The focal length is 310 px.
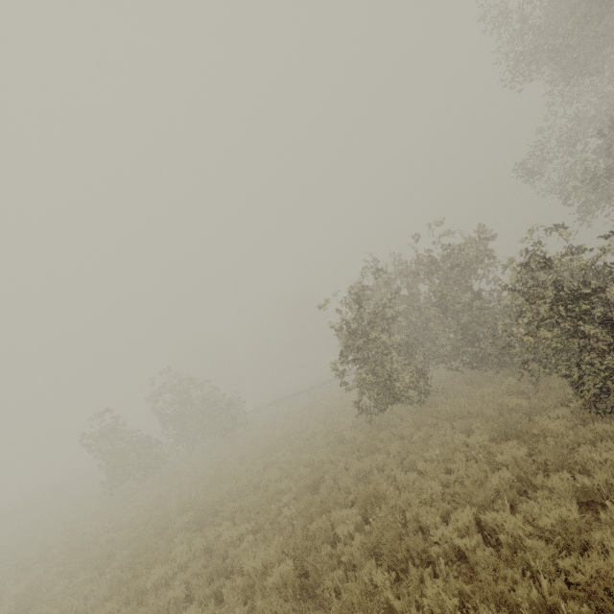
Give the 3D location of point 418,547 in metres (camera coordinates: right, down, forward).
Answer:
(1.95, 4.20, 5.36)

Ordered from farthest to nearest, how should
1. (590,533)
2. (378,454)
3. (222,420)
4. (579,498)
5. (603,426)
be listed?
(222,420)
(378,454)
(603,426)
(579,498)
(590,533)

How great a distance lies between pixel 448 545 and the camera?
17.8ft

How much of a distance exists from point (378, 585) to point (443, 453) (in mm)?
4049

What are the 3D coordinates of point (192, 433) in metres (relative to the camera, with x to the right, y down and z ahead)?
(-8.98, 9.88, 24.05)

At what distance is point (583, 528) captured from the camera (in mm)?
4898

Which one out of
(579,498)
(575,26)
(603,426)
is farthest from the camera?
(575,26)

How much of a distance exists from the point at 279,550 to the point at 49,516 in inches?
990

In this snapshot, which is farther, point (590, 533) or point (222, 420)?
point (222, 420)

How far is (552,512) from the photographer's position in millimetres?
4547

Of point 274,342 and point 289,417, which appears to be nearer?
point 289,417

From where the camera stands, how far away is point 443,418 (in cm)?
1063

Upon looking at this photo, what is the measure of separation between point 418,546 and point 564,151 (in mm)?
21367

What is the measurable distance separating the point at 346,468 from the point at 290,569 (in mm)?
5134

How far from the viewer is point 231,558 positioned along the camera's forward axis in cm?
774

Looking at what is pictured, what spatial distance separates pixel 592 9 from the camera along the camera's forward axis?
11078 millimetres

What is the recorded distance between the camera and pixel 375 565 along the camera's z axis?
5.50m

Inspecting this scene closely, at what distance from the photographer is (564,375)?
6879 mm

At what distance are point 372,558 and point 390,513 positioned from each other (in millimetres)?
1038

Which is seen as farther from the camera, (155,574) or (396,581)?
(155,574)
